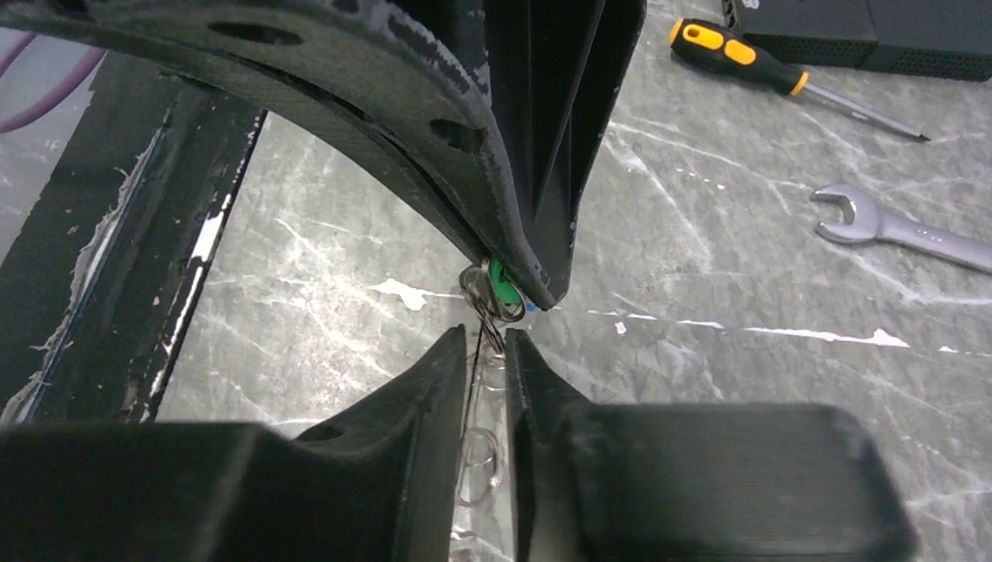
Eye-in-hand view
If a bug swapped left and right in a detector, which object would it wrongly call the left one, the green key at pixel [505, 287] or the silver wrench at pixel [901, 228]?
the silver wrench

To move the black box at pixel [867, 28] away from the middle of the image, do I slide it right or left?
right

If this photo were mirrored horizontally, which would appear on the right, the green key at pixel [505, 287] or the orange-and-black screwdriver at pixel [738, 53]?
the green key

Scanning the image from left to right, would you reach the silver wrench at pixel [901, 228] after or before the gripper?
after

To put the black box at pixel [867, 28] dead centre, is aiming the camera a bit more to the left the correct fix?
no

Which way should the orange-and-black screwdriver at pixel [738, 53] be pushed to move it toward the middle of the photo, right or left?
left

